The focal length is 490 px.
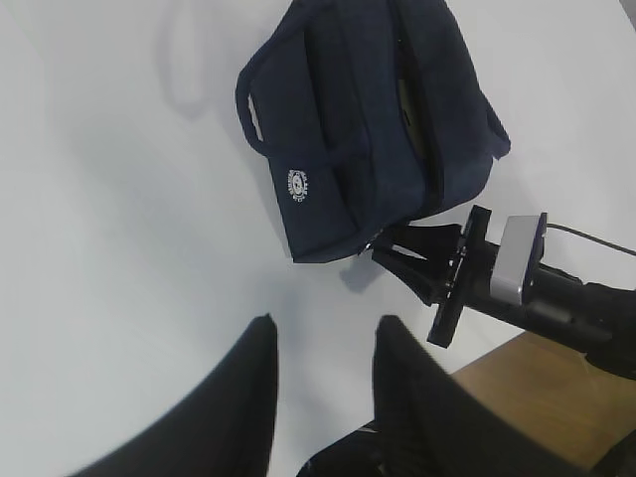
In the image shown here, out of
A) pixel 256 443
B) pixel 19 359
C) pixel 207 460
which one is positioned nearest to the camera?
pixel 207 460

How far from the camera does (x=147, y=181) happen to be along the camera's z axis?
0.47 meters

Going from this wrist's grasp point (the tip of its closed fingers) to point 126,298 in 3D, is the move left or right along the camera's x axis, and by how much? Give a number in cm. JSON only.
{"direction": "left", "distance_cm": 17.7}

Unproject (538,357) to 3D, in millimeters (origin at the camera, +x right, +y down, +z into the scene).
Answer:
(264, 162, 591)

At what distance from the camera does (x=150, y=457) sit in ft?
0.21

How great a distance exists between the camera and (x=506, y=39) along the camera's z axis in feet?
2.00

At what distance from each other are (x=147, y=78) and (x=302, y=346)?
30.6 centimetres

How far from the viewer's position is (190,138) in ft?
1.58

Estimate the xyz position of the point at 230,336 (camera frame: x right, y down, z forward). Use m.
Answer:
(-0.085, 0.110, 0.474)

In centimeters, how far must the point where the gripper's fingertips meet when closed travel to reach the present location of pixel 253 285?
37.8

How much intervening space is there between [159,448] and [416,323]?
1.676ft

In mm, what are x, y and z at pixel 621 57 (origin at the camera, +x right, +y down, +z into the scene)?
(417, -227, 678)

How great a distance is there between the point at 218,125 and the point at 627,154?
1.801 ft

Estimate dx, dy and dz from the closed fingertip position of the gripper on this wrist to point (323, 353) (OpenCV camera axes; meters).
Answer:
(0.003, 0.104, 0.388)

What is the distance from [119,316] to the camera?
0.45m

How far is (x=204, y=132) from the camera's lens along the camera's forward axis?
1.602 ft

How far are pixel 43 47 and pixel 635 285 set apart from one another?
759 mm

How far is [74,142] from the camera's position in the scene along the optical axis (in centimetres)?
44.6

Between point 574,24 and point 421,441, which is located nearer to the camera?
point 421,441

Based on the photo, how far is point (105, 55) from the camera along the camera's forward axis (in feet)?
1.52

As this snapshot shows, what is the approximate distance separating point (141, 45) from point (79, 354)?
0.29 meters

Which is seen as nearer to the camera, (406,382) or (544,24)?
(406,382)

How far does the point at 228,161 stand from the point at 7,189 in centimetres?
19.3

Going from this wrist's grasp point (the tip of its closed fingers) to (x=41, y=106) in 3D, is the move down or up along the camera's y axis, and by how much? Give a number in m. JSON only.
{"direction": "up", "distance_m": 0.135}

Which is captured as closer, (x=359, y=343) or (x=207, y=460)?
(x=207, y=460)

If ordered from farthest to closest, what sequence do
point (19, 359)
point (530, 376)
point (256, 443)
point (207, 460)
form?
point (530, 376), point (19, 359), point (256, 443), point (207, 460)

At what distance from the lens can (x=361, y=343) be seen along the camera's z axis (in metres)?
0.53
